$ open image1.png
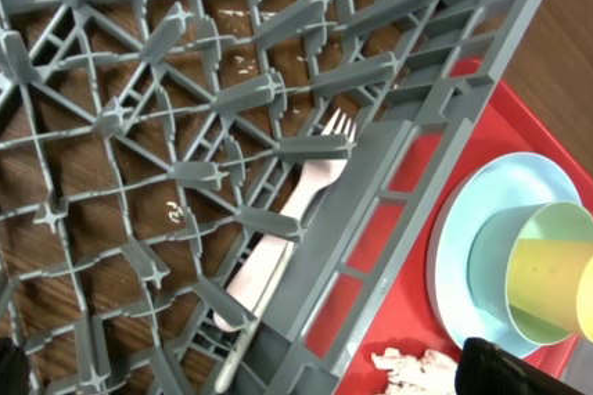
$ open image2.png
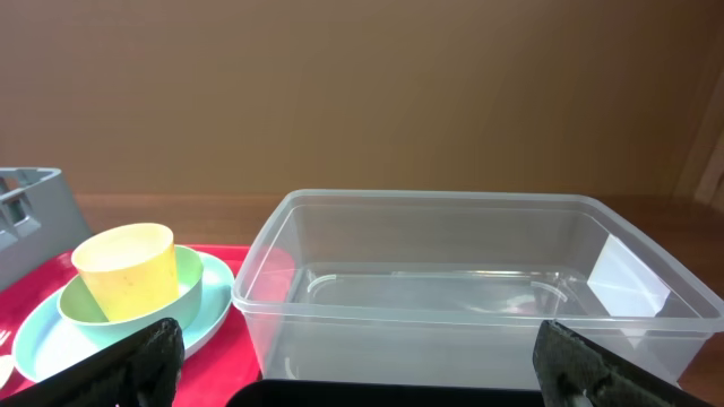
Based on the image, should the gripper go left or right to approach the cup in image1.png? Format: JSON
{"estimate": "right"}
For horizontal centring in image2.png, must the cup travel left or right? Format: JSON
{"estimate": "right"}
